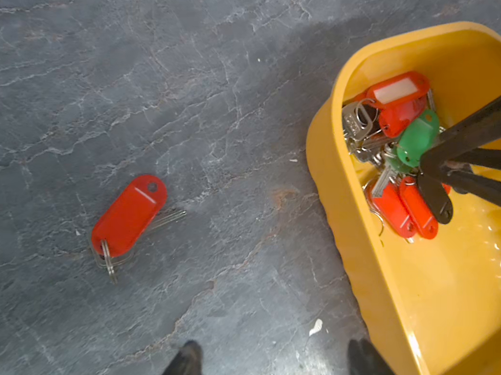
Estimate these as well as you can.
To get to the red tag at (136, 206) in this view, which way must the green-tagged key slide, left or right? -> left
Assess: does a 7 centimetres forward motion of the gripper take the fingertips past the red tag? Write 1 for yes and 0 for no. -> 0
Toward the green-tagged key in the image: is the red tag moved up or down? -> up
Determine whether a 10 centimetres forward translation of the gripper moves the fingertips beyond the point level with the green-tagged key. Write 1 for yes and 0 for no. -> 0
